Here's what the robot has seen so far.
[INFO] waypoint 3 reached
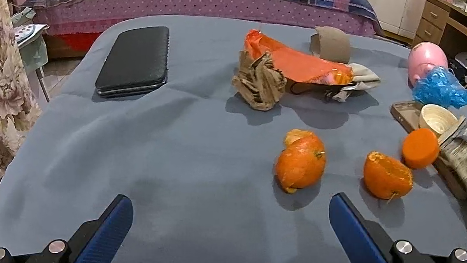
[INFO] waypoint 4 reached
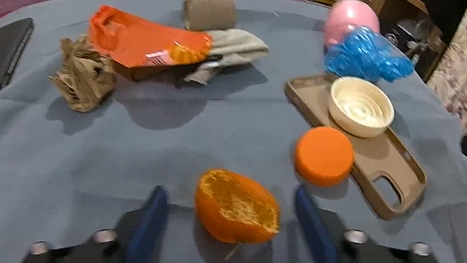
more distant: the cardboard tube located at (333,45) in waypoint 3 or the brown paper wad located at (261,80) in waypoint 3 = the cardboard tube
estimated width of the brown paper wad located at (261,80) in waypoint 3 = 5.1 cm
